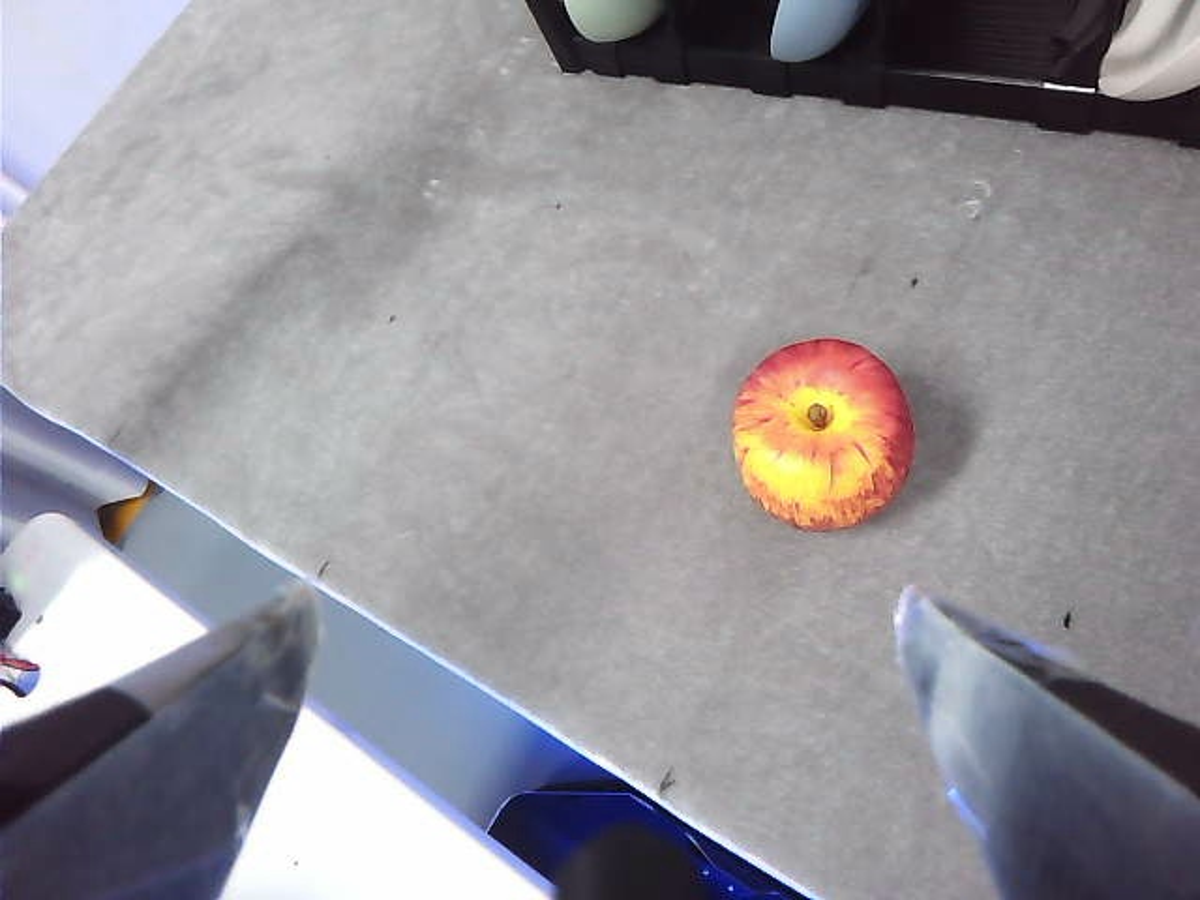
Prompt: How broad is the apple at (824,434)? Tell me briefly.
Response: Roughly 6.6 cm.

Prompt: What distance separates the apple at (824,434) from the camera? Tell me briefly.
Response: Depth: 30.9 cm.

